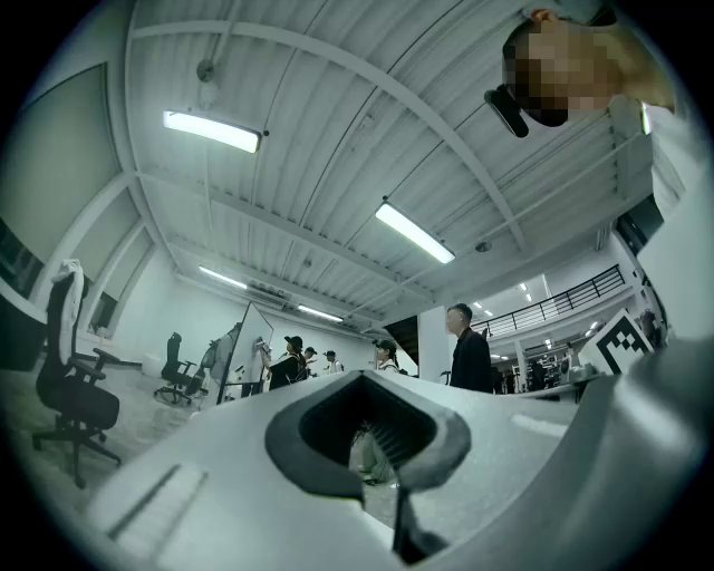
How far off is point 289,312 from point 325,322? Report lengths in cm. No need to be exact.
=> Straight line: 103 cm.
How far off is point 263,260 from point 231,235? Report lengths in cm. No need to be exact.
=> Straight line: 73 cm.
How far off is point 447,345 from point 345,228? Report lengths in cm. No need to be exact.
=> Straight line: 273 cm.
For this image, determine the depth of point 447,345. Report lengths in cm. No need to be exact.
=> Point 447,345 sits about 285 cm away.
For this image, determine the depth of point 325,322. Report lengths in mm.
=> 4673 mm, roughly.
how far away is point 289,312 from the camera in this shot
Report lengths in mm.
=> I'd estimate 4308 mm.
